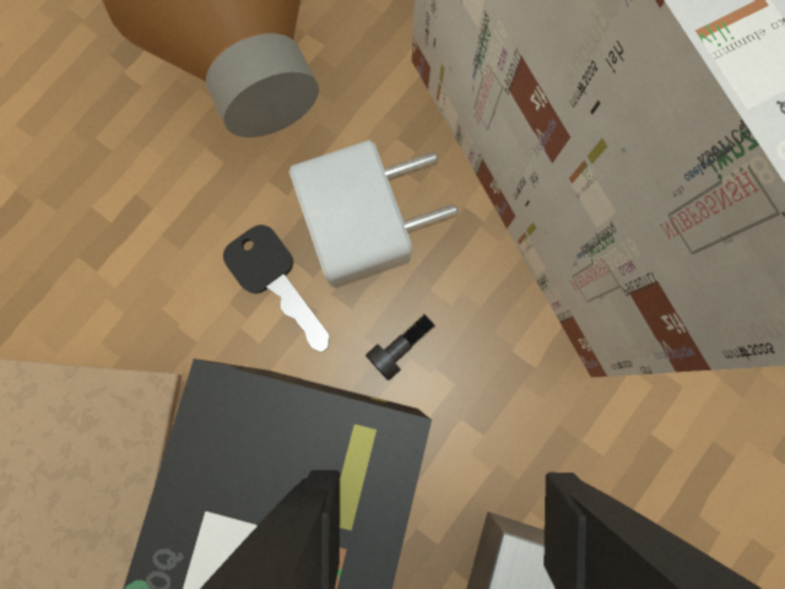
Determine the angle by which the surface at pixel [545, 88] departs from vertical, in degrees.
0°
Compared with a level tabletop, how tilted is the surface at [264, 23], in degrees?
46°
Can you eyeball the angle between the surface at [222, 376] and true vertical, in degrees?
90°
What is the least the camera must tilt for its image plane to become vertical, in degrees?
81°
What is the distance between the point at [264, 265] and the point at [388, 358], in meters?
0.05 m
